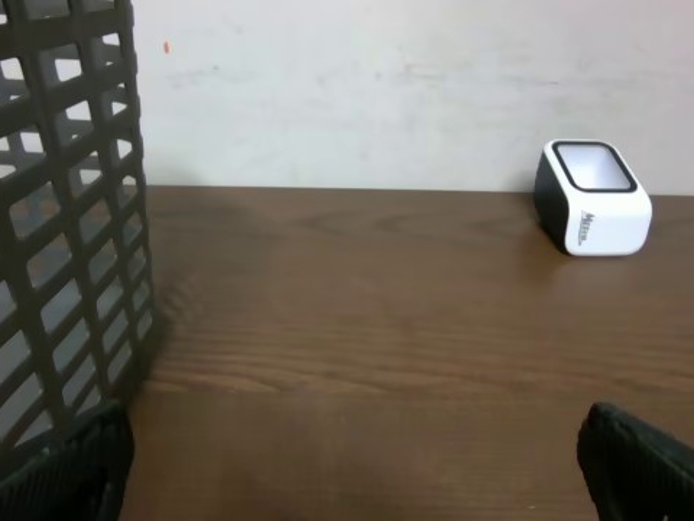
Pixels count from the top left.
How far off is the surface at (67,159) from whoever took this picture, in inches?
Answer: 8.0
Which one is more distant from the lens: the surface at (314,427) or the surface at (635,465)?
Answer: surface at (314,427)
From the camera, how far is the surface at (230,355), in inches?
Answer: 14.1
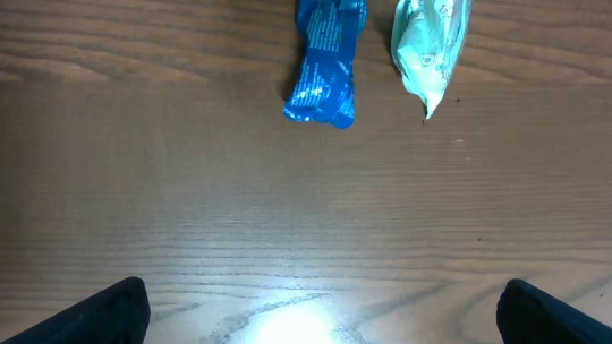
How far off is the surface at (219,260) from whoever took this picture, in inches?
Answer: 12.1
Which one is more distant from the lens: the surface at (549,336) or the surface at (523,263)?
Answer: surface at (523,263)
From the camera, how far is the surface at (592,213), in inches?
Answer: 13.4
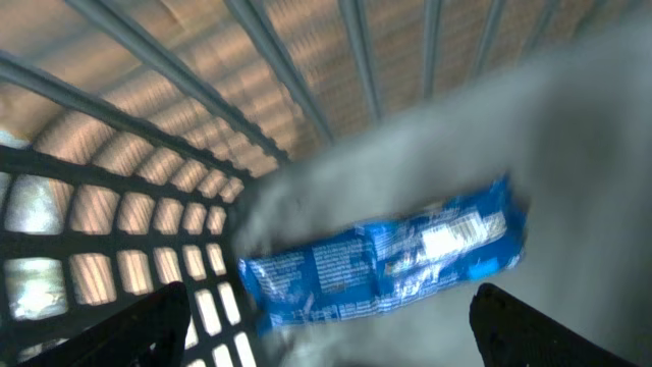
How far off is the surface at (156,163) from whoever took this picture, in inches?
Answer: 7.0
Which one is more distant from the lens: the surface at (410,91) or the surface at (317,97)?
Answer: surface at (410,91)
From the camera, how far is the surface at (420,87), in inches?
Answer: 8.5
